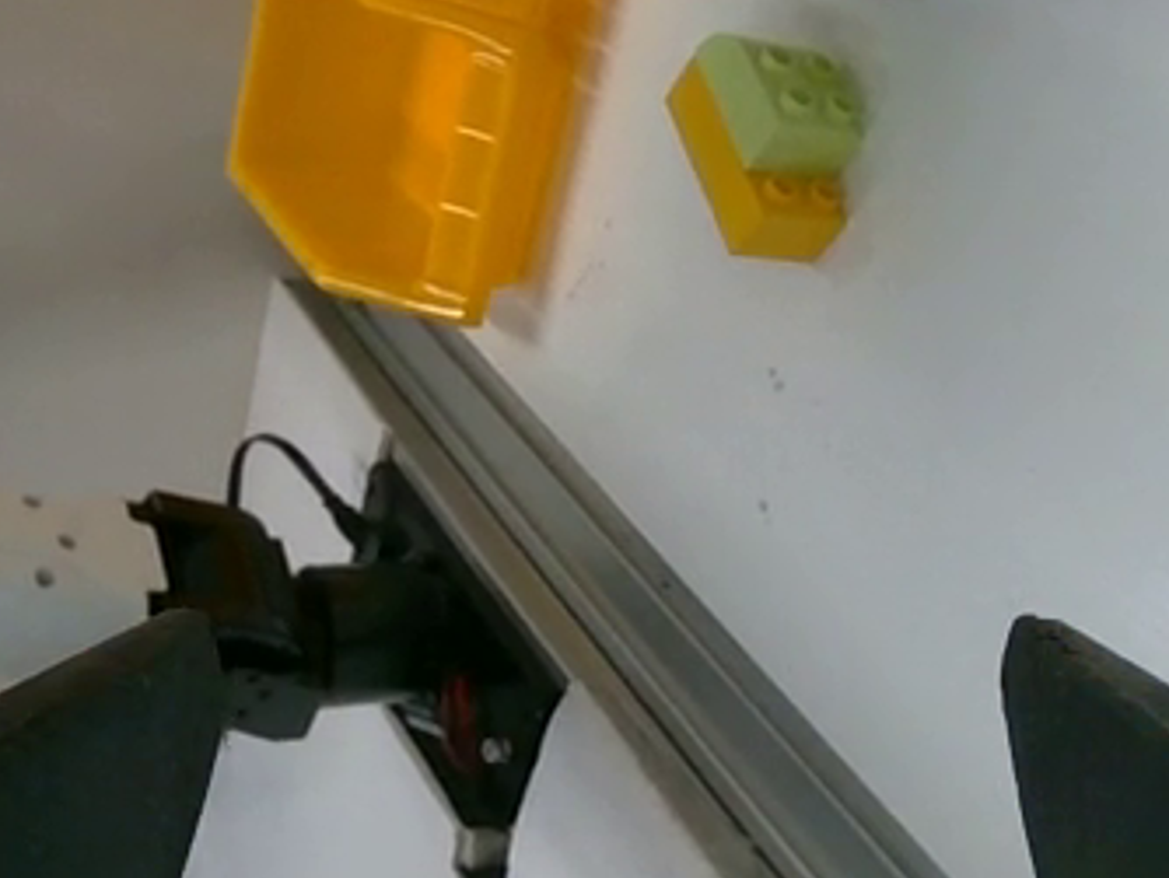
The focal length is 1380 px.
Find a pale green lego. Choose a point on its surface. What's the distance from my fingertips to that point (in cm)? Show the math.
Where the fingertips would meet: pixel (606, 646), depth ≈ 14.9 cm
Pale green lego: pixel (789, 103), depth ≈ 38.3 cm
Ahead = object depth − fingertip depth = 38.3 − 14.9 = 23.4 cm
Right of the fingertips ≈ 4.2 cm
Down from the fingertips ≈ -12.1 cm
Total distance = √(ahead² + right² + down²) = √(23.4² + 4.2² + (-12.1)²) = 26.7 cm
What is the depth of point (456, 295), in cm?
54.6
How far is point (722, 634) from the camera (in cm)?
46.2
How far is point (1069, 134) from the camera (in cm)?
33.5
